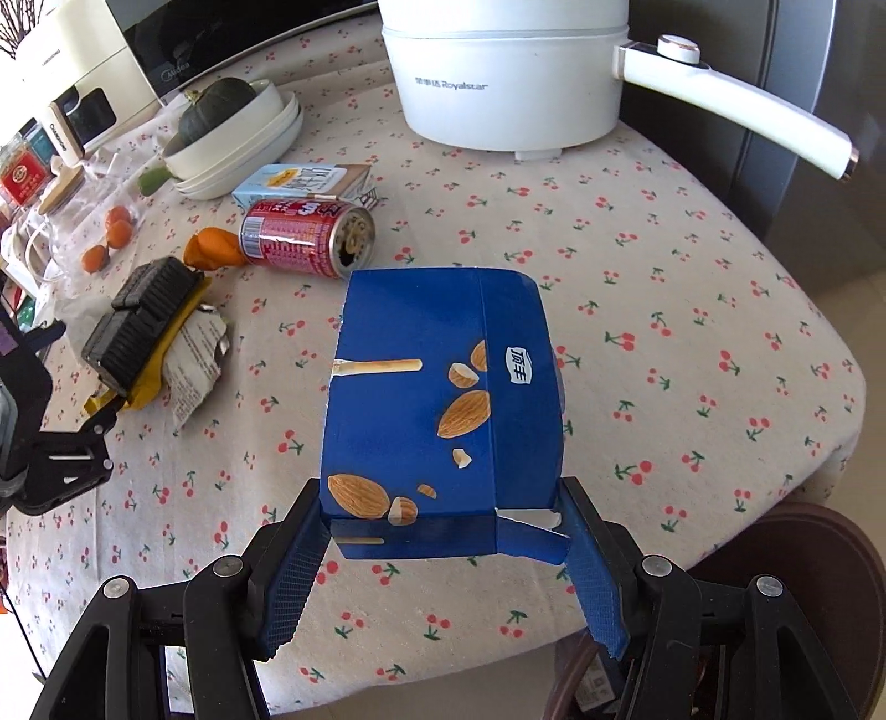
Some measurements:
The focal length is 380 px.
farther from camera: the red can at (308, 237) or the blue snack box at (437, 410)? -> The red can
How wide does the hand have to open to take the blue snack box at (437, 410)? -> About 66 mm
